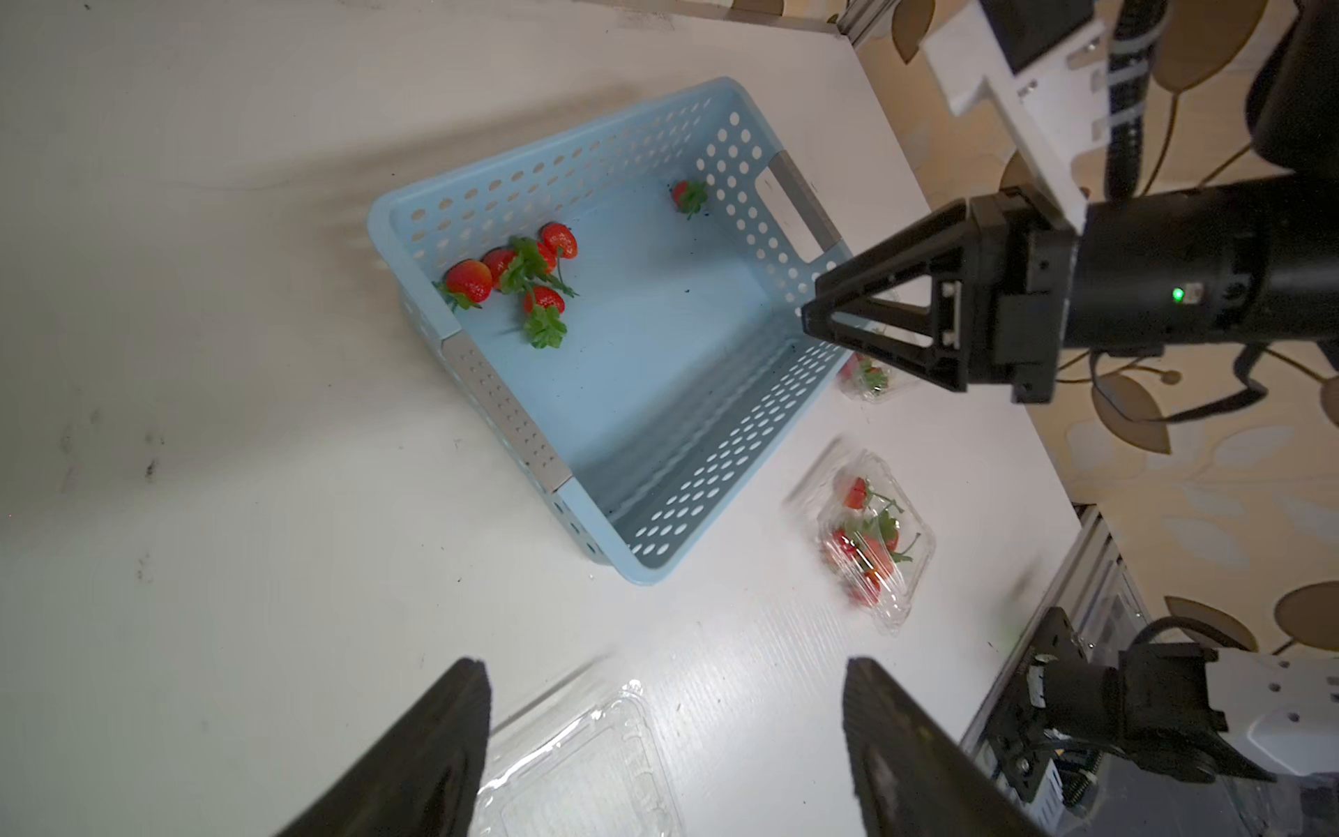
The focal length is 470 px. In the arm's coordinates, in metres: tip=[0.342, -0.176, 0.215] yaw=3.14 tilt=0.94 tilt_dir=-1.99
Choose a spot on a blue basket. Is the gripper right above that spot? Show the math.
Blue basket: pixel (639, 420)
Spot straight below the gripper: (494, 633)
Offset right in the picture ~ 0.082 m
Offset up in the picture ~ 0.128 m
Picture right, in the arm's axes = (cos(yaw), sin(yaw)) = (cos(3.14), sin(3.14)) = (-1.000, 0.002)
Picture up, in the arm's axes = (-sin(yaw), cos(yaw)) = (-0.002, -1.000)
Move = offset right * picture right + offset up * picture up = 0.082 * (-1.000, 0.002) + 0.128 * (-0.002, -1.000) = (-0.082, -0.128) m
New position = tip + move = (0.342, -0.176) + (-0.082, -0.128) = (0.260, -0.304) m
Length of the move = sqrt((-0.082)**2 + (-0.128)**2) = 0.152 m
Lined up (within 0.02 m)? 0.152 >= 0.02, so no
